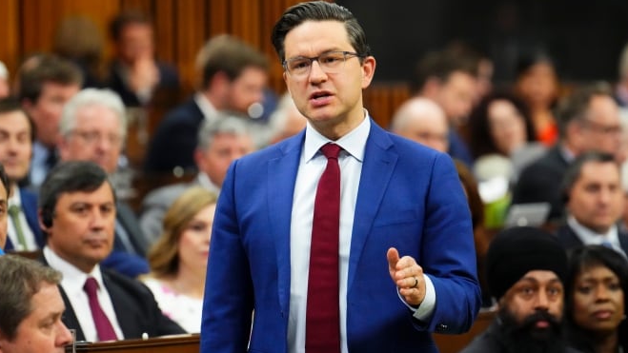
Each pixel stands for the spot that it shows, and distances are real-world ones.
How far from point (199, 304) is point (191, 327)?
170mm

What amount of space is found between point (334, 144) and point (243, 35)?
45.7ft

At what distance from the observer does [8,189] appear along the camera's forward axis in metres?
8.95

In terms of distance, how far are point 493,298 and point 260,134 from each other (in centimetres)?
422

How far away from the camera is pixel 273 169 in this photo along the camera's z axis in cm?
668

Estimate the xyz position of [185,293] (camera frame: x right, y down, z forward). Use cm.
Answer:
(-50, 45, 1071)

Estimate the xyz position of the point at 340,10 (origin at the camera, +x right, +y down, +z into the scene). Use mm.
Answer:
(64, -395, 6606)

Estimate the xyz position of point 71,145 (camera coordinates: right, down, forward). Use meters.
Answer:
(-1.11, -0.14, 12.73)

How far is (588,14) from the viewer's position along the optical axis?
24.0m

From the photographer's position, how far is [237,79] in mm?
16004

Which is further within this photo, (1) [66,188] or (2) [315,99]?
(1) [66,188]

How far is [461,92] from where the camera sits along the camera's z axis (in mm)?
18607

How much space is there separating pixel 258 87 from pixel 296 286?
9.84 meters

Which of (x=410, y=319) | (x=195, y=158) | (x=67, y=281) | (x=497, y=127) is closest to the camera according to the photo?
(x=410, y=319)

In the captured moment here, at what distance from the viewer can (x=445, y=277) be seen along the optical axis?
21.0 feet

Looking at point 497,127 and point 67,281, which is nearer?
point 67,281

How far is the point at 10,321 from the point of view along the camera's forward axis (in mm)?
6049

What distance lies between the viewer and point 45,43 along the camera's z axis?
1835 centimetres

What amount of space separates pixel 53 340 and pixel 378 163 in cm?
93

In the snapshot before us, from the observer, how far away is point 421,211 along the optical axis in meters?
6.49

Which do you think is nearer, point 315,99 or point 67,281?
point 315,99

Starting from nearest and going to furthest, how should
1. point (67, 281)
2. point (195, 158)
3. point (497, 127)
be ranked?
1. point (67, 281)
2. point (195, 158)
3. point (497, 127)

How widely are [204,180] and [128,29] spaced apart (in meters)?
4.55
